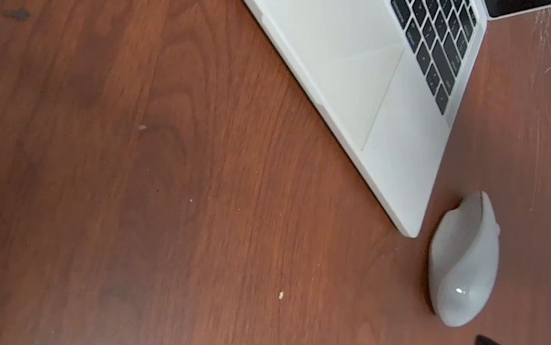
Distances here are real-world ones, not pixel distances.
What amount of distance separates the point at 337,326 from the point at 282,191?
8.7cm

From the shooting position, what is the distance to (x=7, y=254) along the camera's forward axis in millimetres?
110

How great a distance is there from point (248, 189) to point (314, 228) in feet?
0.171

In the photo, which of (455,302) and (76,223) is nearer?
(76,223)

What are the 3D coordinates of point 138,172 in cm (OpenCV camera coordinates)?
(-5.1, 0.0, 14.0)

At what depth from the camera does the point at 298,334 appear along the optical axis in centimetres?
20.7

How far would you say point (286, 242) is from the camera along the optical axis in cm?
19.8

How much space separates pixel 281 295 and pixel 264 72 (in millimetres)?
102

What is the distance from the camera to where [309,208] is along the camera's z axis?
0.686 ft

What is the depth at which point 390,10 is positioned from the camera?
0.808 feet

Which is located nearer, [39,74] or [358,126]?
[39,74]

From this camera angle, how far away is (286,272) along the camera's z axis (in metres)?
0.199

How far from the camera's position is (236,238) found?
17.5 cm

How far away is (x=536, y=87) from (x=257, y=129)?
0.441 m

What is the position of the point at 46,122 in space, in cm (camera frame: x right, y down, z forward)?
(-7.3, -1.5, 11.6)

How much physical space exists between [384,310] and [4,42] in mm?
249

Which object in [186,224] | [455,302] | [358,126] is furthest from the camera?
[455,302]

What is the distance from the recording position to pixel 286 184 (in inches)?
7.71

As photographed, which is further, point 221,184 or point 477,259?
point 477,259

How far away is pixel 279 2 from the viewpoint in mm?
180

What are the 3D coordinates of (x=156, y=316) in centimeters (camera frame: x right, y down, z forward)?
(-4.6, 5.2, 14.7)

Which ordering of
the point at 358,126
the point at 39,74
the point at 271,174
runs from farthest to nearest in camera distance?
1. the point at 358,126
2. the point at 271,174
3. the point at 39,74

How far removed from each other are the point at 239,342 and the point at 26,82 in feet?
0.437
